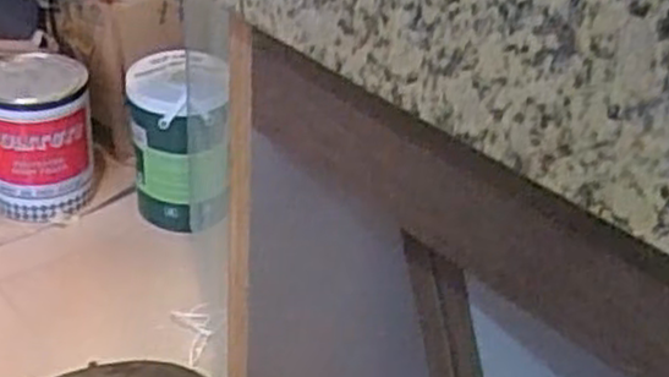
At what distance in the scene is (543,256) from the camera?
343 mm

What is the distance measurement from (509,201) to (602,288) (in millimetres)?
45

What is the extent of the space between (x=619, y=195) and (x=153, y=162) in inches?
41.85

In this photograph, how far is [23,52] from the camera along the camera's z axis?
1346 mm

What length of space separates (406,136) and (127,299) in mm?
922

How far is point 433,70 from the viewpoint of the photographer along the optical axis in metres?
0.313

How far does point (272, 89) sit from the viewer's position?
0.450 metres

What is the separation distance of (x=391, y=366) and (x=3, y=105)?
0.784 meters

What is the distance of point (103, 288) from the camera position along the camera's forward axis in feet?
4.060

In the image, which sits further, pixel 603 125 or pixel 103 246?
pixel 103 246

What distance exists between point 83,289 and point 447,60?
102.0 cm

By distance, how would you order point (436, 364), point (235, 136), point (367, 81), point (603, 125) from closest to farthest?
1. point (603, 125)
2. point (367, 81)
3. point (235, 136)
4. point (436, 364)

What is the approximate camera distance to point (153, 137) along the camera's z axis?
1.250 meters

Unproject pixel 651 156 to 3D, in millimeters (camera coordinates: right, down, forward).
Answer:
(88, -9, 263)

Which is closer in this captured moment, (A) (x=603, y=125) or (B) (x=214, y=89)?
(A) (x=603, y=125)

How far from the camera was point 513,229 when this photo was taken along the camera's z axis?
0.351m

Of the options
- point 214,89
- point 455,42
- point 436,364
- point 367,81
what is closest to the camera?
point 455,42

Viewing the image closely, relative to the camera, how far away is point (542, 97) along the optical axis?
28.4 centimetres

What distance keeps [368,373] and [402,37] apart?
0.414 metres

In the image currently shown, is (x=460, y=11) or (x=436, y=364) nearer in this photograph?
(x=460, y=11)

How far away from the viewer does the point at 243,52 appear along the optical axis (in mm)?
442

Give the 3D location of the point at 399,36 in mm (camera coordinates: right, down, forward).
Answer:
(22, -53, 321)

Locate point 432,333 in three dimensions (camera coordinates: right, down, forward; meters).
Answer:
(0.058, 0.087, 0.554)
